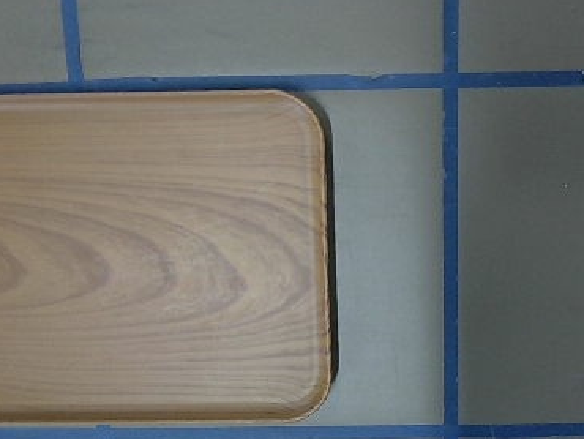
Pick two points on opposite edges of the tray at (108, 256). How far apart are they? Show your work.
Physical size: about 22.5 cm
Edge pixels: (107, 93), (111, 418)
Size in pixels = sqrt((111 - 107)^2 + (418 - 93)^2) = 325 px
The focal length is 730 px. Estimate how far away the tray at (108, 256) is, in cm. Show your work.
Distance = focal length * physical size / size in pixels = 730 * 22.5 / 325 = 50.5 cm
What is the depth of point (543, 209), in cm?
48.4
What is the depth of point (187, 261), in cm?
49.2
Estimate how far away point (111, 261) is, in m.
0.49
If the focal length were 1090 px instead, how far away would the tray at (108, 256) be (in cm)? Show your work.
Distance = focal length * physical size / size in pixels = 1090 * 22.5 / 325 = 75.5 cm
